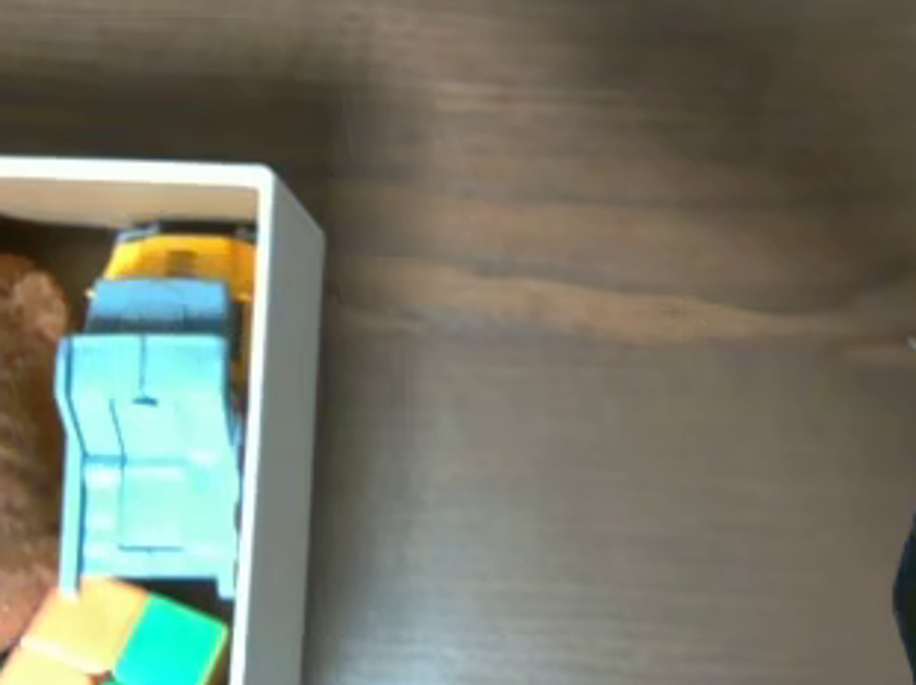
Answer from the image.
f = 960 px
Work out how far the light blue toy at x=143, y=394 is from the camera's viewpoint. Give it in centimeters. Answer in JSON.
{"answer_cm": 24.5}

